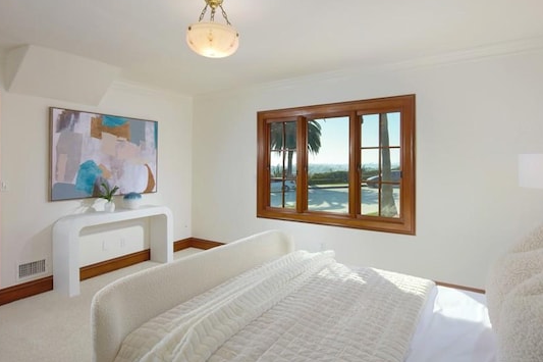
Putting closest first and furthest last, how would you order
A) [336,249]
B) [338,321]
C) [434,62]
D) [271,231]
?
[338,321]
[271,231]
[434,62]
[336,249]

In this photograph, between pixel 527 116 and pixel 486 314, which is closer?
pixel 486 314

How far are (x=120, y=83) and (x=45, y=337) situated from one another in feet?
9.68

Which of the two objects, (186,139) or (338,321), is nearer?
(338,321)

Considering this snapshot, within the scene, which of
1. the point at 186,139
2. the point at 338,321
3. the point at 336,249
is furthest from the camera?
the point at 186,139

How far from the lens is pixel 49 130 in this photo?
3420 mm

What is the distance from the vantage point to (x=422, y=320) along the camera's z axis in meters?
1.64

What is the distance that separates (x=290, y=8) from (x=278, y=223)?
9.14 feet

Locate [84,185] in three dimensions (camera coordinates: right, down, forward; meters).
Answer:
(-2.18, 0.05, 3.73)

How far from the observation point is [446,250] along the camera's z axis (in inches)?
133

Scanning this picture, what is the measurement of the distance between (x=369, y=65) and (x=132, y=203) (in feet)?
10.7

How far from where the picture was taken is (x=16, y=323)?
2716mm

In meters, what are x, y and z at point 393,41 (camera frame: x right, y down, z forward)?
(1.08, -1.24, 2.91)

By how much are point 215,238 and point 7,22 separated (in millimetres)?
3512

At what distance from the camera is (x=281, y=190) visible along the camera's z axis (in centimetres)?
449

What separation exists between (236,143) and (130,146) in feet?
4.73

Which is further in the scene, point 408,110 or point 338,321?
point 408,110

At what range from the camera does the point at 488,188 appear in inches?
125

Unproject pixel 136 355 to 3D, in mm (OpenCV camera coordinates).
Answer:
(-580, 742, 1388)

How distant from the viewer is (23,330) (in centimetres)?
260

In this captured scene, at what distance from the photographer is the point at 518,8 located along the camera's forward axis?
7.64 feet

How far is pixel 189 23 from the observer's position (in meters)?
2.48

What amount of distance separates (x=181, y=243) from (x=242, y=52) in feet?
10.3
